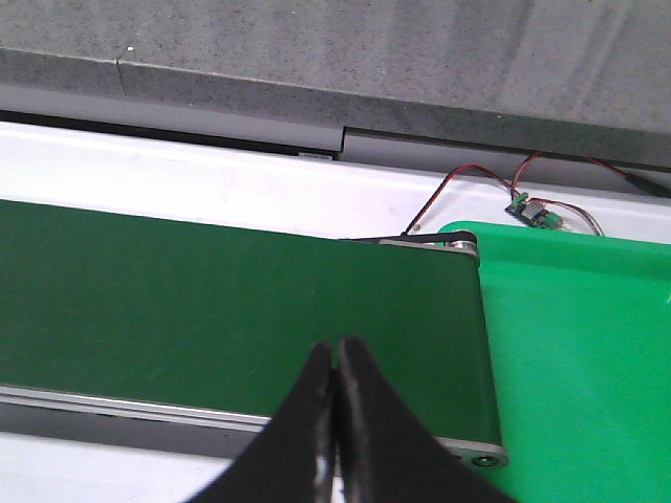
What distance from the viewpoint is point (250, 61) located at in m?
0.526

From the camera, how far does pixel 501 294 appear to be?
0.453 metres

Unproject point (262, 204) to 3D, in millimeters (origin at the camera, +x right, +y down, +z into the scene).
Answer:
(-77, -36, 512)

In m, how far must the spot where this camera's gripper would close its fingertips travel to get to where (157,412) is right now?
0.224

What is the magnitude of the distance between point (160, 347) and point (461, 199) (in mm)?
342

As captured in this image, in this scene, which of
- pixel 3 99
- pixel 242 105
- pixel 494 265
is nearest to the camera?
pixel 494 265

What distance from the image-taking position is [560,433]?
0.367m

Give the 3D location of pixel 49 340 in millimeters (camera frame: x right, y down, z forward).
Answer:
(-180, 62, 322)

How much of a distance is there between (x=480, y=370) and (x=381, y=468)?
0.922ft

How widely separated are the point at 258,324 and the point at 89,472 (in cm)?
14.4

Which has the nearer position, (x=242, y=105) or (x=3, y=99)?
(x=242, y=105)

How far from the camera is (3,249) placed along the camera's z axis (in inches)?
14.53

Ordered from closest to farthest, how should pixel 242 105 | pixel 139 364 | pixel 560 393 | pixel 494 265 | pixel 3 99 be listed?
pixel 139 364
pixel 560 393
pixel 494 265
pixel 242 105
pixel 3 99

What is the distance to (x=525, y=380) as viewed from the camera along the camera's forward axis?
0.395 metres

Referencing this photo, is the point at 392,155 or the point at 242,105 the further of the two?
the point at 392,155

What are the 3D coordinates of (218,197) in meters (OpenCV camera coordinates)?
(-0.121, -0.043, 0.515)

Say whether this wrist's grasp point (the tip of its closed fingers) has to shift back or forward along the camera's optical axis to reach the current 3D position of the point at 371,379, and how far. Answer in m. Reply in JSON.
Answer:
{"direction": "back", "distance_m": 0.025}

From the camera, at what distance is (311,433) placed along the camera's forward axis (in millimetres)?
76

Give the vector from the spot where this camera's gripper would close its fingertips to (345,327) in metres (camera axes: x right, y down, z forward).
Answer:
(0.003, 0.027, 0.229)

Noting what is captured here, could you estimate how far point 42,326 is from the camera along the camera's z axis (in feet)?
1.079

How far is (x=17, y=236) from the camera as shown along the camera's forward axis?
1.243ft

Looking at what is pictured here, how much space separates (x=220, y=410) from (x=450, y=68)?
41.6 centimetres

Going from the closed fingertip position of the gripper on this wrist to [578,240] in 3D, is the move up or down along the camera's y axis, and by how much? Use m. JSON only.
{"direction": "up", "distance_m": 0.032}

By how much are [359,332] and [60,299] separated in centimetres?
20.0

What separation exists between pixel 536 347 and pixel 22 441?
1.248 feet

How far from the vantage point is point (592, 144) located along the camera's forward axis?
1.649 ft

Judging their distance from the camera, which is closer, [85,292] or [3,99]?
[85,292]
